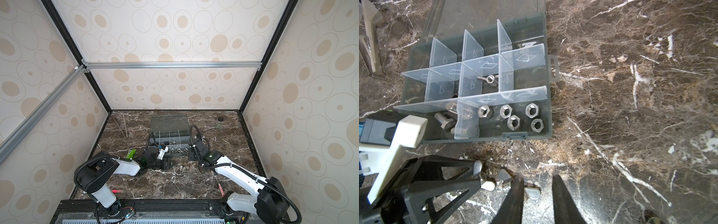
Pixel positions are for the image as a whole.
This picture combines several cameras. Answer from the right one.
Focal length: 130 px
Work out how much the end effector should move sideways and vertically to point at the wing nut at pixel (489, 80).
9 cm to the left; 3 cm up
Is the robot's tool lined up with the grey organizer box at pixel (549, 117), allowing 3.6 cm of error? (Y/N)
Y
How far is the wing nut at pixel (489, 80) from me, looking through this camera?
roughly 25 cm
